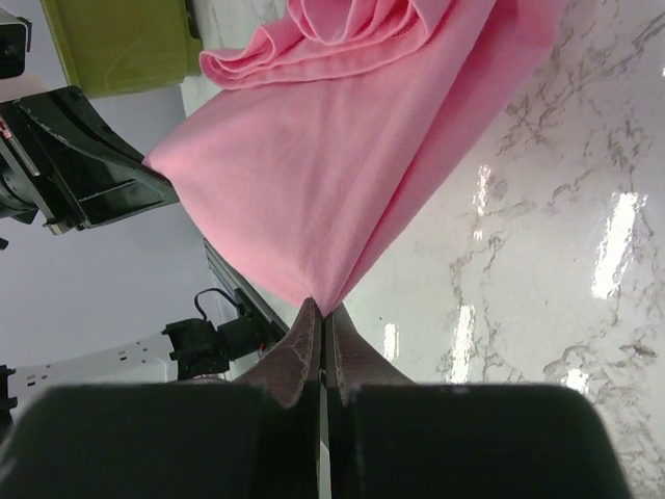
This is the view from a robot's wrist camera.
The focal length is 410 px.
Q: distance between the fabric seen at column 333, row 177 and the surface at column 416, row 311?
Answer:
It's about 16.3cm.
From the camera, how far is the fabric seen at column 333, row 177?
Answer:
Roughly 17.2cm from the viewpoint.
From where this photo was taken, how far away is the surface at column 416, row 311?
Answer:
30.1cm or so.
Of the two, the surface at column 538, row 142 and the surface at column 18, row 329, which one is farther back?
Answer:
That would be the surface at column 18, row 329.
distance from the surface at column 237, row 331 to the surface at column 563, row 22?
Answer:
It's about 59.5cm.
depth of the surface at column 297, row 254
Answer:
Roughly 16.3cm.
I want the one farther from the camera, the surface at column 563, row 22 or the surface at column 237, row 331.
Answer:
It would be the surface at column 237, row 331.
